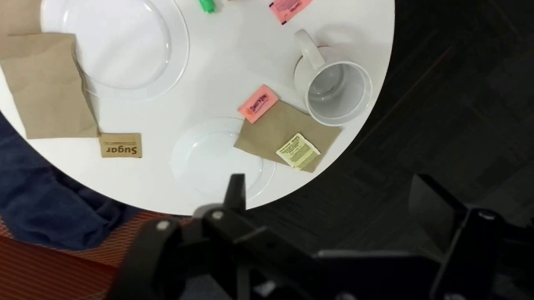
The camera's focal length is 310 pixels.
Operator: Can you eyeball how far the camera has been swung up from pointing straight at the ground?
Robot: 31 deg
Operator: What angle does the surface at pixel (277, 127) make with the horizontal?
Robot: 2 deg
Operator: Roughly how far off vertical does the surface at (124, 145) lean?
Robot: 90 deg
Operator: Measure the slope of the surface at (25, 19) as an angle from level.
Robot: 4 deg
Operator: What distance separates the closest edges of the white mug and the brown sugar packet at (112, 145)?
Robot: 26.3 cm
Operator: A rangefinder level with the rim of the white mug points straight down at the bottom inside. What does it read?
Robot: 9.8 cm
